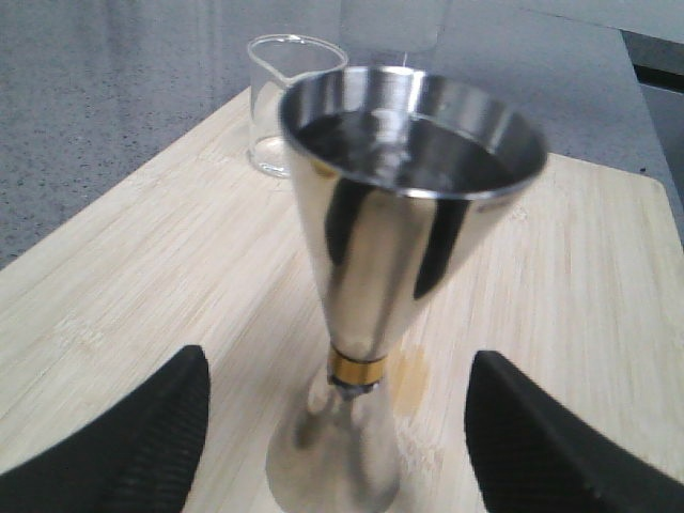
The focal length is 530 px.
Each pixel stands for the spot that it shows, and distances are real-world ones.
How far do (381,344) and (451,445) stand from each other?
77 millimetres

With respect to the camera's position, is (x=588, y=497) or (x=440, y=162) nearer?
(x=588, y=497)

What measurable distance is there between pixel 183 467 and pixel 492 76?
0.483 m

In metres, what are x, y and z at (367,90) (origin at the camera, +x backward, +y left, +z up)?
(-0.109, -0.005, 0.030)

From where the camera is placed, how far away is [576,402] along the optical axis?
0.192 metres

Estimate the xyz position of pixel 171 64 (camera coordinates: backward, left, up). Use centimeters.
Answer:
(-42.6, 13.7, 13.7)

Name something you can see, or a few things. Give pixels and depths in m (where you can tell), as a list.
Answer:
- jigger [389,278]: 0.094 m
- beaker [265,107]

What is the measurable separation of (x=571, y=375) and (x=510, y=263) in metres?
0.064

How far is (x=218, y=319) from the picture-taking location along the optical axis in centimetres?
20.3

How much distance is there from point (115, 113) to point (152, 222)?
147mm

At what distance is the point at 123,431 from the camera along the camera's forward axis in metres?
0.078

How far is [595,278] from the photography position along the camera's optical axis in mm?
250

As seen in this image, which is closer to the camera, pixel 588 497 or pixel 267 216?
pixel 588 497

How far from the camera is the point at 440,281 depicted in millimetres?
99

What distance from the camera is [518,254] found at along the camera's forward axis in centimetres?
25.6

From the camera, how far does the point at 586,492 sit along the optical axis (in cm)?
6.9

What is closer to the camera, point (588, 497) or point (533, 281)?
point (588, 497)

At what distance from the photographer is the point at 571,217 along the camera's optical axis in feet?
0.949
